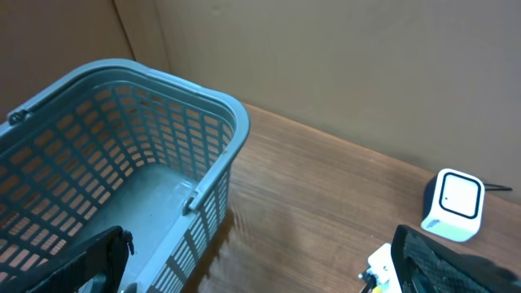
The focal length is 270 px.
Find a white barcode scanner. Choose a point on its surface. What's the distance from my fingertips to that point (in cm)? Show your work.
Where the fingertips would meet: at (258, 240), depth ~ 9.5 cm
White barcode scanner: at (454, 190), depth ~ 53.6 cm
Ahead = object depth - fingertip depth = 53.6 - 9.5 = 44.1 cm
Right of the fingertips ~ 39.9 cm
Down from the fingertips ~ 5.4 cm
Straight-line distance = sqrt(ahead**2 + right**2 + down**2) = sqrt(44.1**2 + 39.9**2 + 5.4**2) = 59.7 cm
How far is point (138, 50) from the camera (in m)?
0.701
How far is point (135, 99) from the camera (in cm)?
46.8
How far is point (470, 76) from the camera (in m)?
0.482
